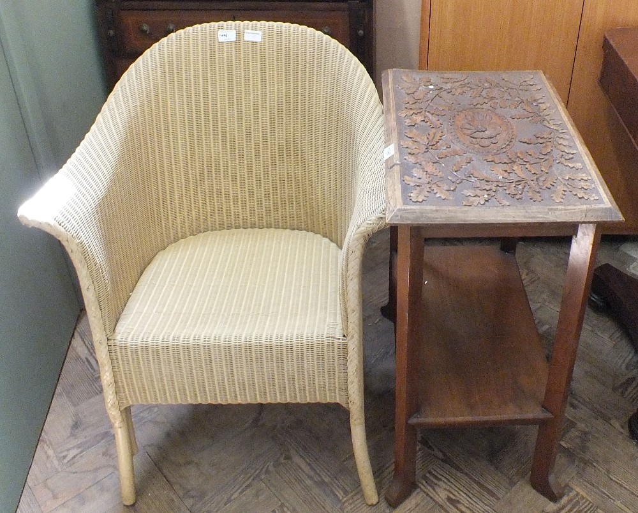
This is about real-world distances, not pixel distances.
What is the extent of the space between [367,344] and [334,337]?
59 centimetres

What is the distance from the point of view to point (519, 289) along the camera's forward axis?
1537mm

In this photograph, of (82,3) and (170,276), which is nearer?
(170,276)

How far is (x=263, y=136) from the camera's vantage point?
56.3 inches

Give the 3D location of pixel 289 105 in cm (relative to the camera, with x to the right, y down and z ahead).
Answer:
(-6, -33, 140)

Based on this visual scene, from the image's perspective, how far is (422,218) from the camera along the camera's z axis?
95 cm

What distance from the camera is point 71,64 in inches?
67.2

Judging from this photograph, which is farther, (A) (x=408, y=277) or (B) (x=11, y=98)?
(B) (x=11, y=98)

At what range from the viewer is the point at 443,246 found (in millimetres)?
1755

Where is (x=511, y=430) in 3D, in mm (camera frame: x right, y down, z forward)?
(439, 398, 1468)

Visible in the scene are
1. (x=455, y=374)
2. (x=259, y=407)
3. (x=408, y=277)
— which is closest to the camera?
(x=408, y=277)

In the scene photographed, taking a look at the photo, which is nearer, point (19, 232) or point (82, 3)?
point (19, 232)

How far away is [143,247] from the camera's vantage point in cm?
136

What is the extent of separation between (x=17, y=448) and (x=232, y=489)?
0.46 metres

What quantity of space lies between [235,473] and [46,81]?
3.39 ft

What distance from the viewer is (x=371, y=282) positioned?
6.31 ft

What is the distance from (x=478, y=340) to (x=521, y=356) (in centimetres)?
10

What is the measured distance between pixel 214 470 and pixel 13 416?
1.43ft

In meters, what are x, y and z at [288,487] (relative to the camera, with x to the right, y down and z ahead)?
(-0.07, 0.49, 1.36)

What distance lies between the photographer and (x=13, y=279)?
1385 mm

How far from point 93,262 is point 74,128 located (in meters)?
0.78

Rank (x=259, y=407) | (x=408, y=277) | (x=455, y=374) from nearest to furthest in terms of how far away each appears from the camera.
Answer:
(x=408, y=277)
(x=455, y=374)
(x=259, y=407)

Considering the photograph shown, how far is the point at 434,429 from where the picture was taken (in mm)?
1488
